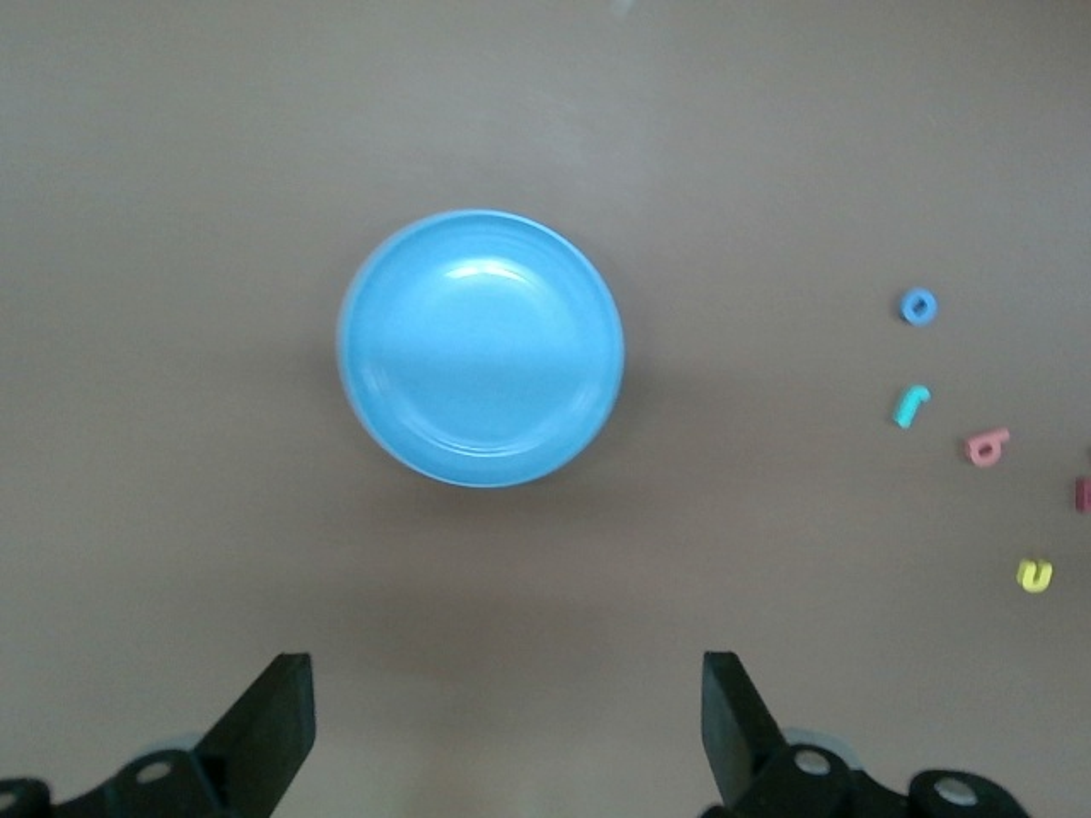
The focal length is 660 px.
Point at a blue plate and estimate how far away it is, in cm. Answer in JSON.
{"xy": [483, 348], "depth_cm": 48.1}
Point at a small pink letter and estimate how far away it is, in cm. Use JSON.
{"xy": [982, 447], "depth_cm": 52.1}
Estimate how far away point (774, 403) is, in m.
0.507
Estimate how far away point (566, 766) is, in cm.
58.5
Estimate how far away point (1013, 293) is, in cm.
49.3
